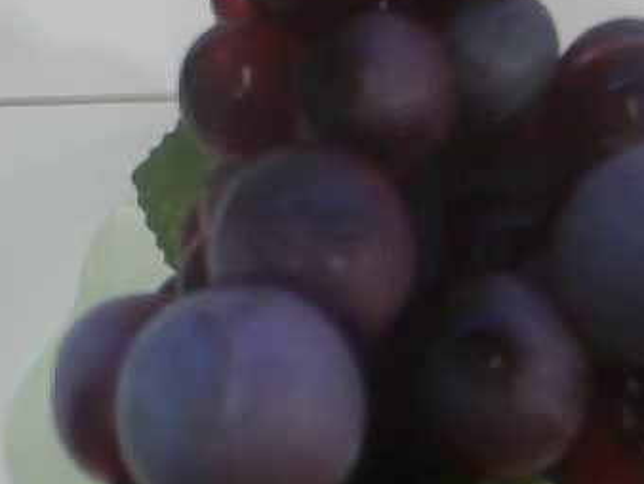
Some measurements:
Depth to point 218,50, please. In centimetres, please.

11 centimetres

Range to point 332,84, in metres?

0.10 metres

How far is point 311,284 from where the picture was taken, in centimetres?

8 centimetres

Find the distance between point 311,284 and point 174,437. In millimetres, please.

19 millimetres

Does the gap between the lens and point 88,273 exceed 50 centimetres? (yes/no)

no

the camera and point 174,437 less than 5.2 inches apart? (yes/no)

yes

